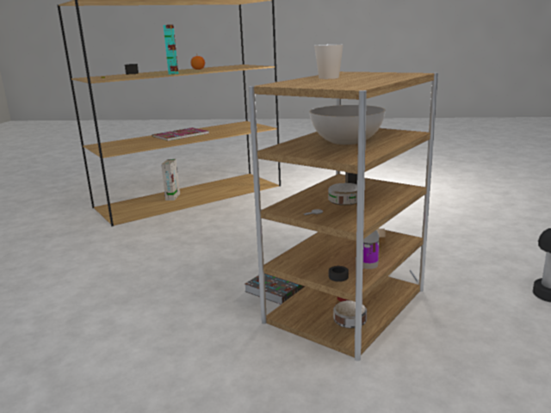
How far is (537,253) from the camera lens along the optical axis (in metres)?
1.656

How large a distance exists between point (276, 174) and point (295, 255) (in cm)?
141.1

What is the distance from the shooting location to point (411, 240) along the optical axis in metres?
1.386

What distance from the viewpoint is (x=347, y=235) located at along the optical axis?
1.080 m

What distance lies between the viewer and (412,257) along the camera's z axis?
166.3 centimetres

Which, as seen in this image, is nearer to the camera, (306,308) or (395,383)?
(395,383)

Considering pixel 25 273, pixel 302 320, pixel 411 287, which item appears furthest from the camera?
pixel 25 273

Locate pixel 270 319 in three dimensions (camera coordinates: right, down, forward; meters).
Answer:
(-0.013, 0.299, 1.308)

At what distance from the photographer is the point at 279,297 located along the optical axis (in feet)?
4.622

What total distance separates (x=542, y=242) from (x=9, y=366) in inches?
55.64

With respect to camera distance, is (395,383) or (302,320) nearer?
(395,383)

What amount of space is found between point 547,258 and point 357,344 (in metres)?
0.623

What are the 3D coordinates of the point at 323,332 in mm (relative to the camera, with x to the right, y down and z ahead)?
(120, 317, 1243)

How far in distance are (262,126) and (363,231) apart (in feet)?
4.850

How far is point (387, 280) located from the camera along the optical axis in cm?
148.7

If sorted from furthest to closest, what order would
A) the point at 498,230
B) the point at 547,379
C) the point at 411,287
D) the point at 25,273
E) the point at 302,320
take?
the point at 498,230, the point at 25,273, the point at 411,287, the point at 302,320, the point at 547,379

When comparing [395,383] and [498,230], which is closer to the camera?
[395,383]

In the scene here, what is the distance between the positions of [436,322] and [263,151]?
0.638 meters

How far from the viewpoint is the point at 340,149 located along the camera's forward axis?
115.7 cm

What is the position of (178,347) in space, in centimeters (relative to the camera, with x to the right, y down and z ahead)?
(-24.2, 35.2, 123.8)

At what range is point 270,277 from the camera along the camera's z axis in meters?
1.512

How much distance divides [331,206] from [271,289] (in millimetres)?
354

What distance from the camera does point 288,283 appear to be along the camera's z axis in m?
1.472
